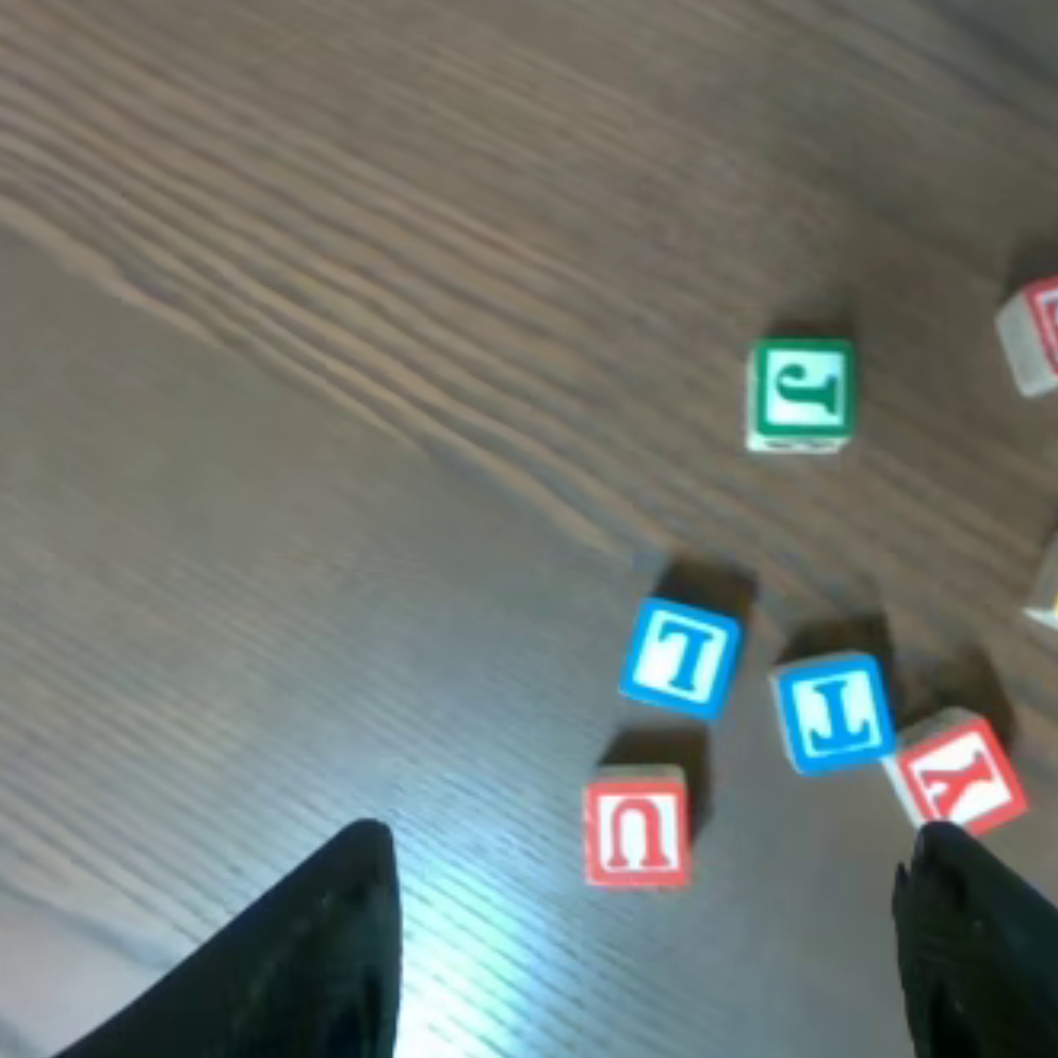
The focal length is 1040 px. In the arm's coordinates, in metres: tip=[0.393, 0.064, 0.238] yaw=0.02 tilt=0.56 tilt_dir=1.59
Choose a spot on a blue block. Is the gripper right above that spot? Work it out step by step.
Blue block: pixel (685, 640)
Spot straight below the gripper: (638, 704)
Error right in the picture ≈ 0.013 m
Error up in the picture ≈ 0.020 m
Picture right, in the arm's axes = (cos(yaw), sin(yaw)) = (cos(0.02), sin(0.02)) = (1.000, 0.020)
Picture up, in the arm's axes = (-sin(yaw), cos(yaw)) = (-0.020, 1.000)
Move = error right * picture right + error up * picture up = 0.013 * (1.000, 0.020) + 0.020 * (-0.020, 1.000) = (0.013, 0.020) m
New position = tip + move = (0.393, 0.064) + (0.013, 0.020) = (0.406, 0.084) m
Length of the move = sqrt(0.013^2 + 0.020^2) = 0.024 m
Lined up (within 0.02 m)? 0.024 >= 0.02, so no
